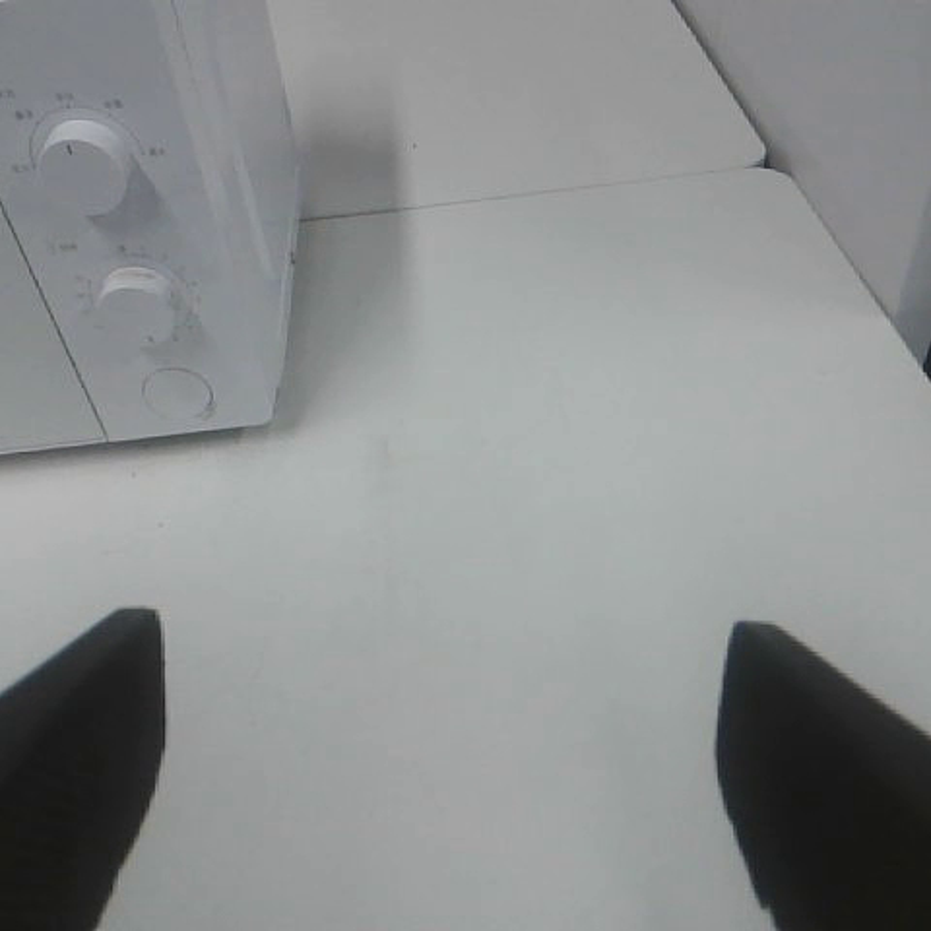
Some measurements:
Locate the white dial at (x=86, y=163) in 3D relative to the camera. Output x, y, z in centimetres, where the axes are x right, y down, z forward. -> (-15.2, -11.1, 40.8)
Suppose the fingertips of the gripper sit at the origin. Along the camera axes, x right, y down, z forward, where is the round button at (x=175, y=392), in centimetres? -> (-14.5, -5.1, 39.1)
